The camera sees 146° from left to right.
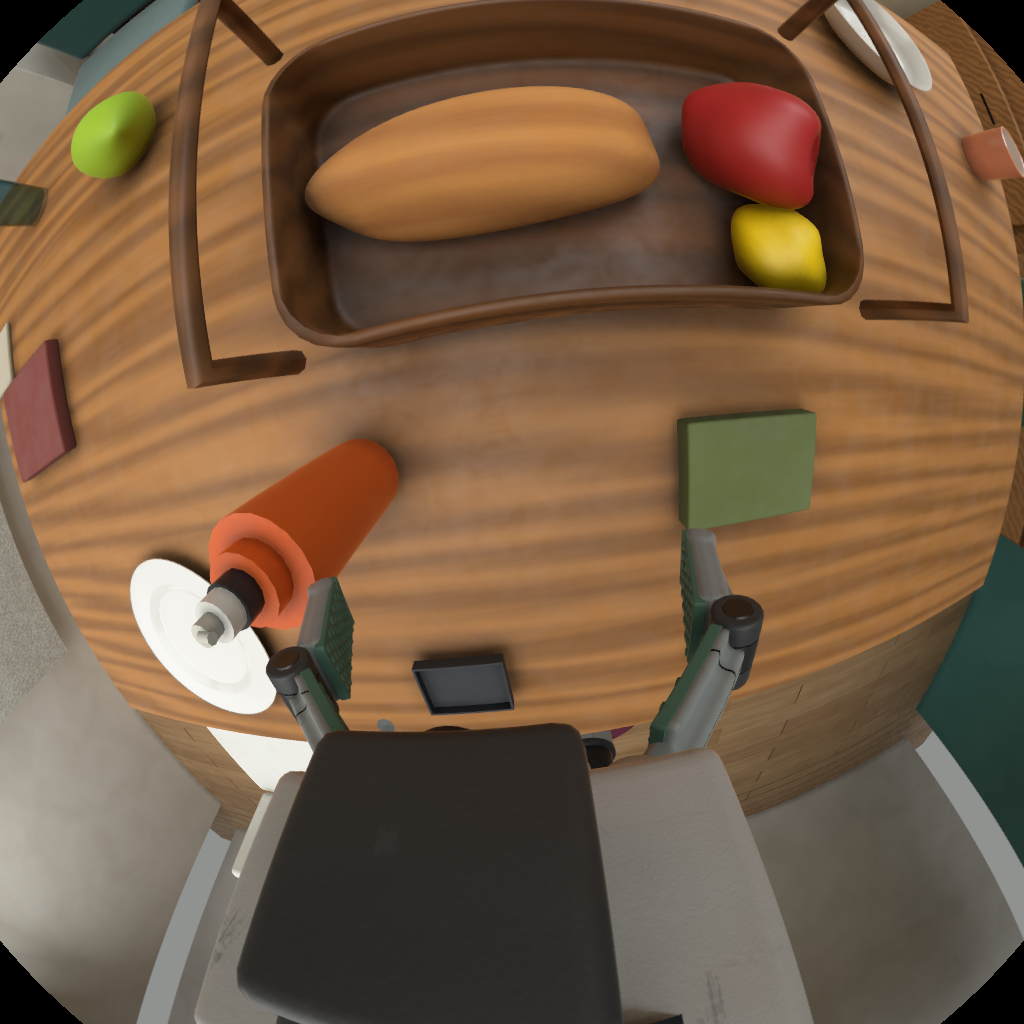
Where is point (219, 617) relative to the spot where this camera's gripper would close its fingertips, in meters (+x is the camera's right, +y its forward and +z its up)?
(-0.120, -0.023, -0.016)

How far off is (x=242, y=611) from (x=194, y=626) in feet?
0.078

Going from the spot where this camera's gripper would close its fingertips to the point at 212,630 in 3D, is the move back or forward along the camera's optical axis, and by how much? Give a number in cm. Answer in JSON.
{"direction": "back", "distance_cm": 2.9}

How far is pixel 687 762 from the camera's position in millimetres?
48

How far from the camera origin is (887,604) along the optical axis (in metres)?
0.404

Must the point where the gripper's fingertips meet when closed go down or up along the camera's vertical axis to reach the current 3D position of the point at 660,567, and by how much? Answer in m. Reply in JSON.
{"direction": "down", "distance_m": 0.026}

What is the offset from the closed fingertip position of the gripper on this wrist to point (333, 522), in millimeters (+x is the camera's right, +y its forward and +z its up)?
(-95, 46, 22)

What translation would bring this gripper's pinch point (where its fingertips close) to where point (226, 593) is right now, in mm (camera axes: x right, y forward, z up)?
(-120, -16, -7)

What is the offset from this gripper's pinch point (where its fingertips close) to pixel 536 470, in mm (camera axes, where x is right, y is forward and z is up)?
(22, 176, 62)

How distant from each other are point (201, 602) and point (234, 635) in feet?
0.066

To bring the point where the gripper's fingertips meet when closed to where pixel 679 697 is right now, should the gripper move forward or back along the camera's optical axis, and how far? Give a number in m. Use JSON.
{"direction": "back", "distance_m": 0.080}

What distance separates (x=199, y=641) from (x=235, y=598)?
0.026 metres

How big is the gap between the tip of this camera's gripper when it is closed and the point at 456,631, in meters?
0.263

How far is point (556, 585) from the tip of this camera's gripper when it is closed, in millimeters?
227

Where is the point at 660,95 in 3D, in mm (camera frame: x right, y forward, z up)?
(127, 194, 357)

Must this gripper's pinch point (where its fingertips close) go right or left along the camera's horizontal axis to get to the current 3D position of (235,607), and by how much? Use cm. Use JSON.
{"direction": "left", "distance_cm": 11.5}

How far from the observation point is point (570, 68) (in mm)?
187

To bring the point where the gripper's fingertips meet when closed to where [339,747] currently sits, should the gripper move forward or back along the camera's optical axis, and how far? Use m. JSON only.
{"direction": "back", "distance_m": 0.119}

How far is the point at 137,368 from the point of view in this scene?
0.282 m

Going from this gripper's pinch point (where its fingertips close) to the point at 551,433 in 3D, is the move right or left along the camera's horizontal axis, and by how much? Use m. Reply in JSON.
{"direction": "right", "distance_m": 0.033}
